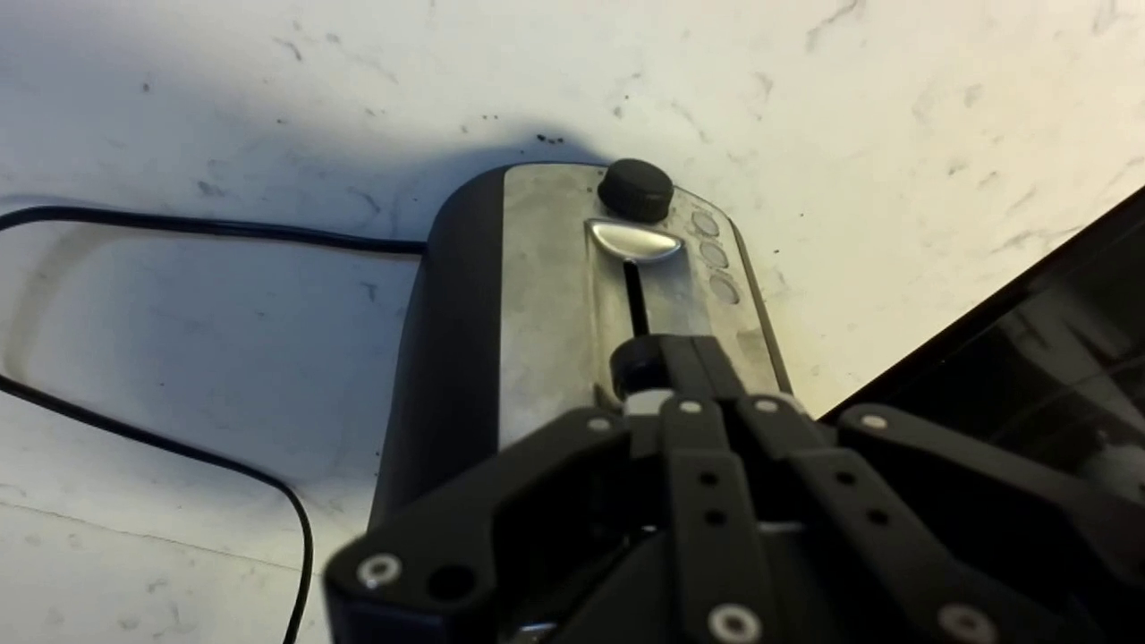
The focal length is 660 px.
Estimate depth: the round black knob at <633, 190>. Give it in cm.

Roughly 24.5cm from the viewpoint.

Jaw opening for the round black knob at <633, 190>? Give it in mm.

I'd estimate 27mm.

